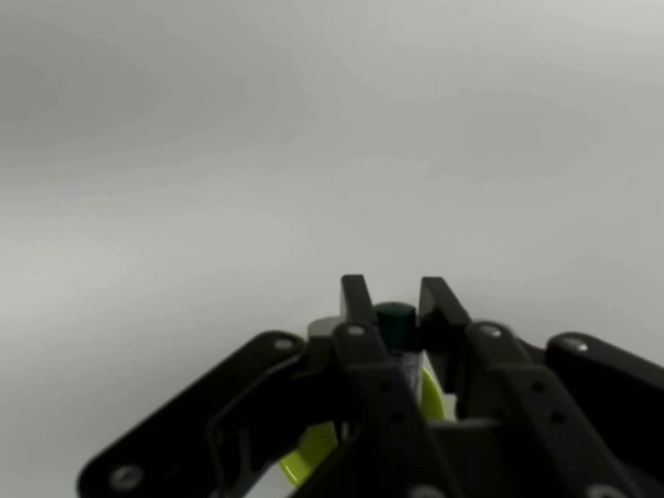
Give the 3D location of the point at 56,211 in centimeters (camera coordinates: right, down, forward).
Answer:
(-18.9, -2.5, 33.8)

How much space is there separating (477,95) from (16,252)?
32.7cm

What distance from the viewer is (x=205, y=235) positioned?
33.7 cm

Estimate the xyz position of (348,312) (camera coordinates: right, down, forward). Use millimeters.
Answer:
(4, 18, 144)

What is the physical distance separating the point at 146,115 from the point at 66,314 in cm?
14.6

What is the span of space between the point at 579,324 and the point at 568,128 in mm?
126

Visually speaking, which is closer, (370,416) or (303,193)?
(370,416)

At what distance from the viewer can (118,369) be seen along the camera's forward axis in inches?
13.34

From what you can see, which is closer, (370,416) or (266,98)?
(370,416)

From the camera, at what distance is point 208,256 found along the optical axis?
1.107ft

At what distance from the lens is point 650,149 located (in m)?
0.333

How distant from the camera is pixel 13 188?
33.9cm

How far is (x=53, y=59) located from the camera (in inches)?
13.28

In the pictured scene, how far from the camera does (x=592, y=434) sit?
0.087 m

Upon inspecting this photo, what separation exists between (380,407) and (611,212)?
299 mm

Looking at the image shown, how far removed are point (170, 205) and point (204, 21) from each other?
0.410ft

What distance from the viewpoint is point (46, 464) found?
1.115 ft

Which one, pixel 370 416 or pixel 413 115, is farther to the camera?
pixel 413 115

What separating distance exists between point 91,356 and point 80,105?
0.563ft

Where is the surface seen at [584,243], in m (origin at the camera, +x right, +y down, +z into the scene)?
(0.161, -0.004, 0.334)

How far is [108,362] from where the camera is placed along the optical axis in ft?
1.112
